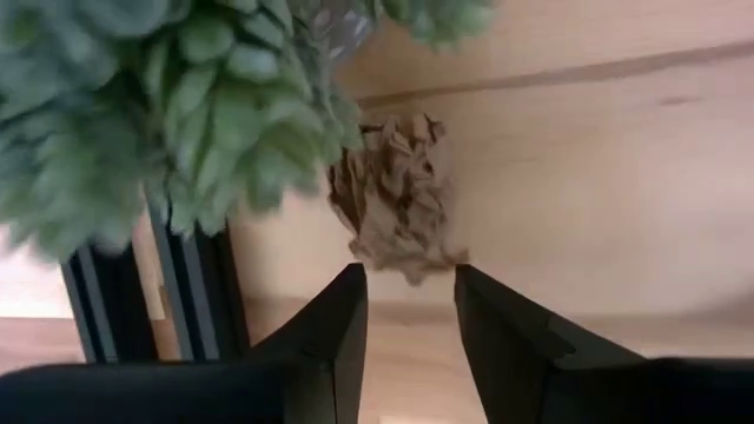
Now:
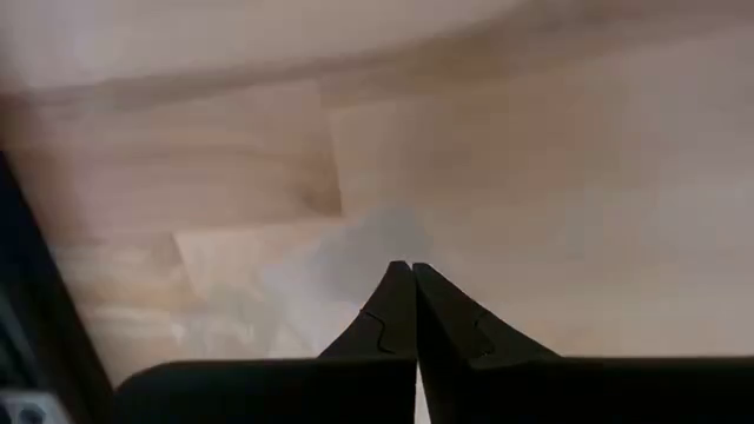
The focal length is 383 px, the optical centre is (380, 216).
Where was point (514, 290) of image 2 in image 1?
out of view
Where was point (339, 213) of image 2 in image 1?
out of view
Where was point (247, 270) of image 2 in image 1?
out of view
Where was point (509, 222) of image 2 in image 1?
out of view
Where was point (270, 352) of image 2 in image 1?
out of view
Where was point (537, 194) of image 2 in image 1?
out of view
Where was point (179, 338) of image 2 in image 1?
out of view
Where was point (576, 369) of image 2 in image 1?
on the gripper
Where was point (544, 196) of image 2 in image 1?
out of view
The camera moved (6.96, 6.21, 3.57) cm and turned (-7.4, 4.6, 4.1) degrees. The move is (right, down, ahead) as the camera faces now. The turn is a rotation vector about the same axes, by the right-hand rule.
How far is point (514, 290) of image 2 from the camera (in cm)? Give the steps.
In image 1: out of view, so can't triangulate
Depth ≈ 12.5 cm
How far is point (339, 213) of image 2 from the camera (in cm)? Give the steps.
In image 1: out of view, so can't triangulate
Depth ≈ 12.5 cm
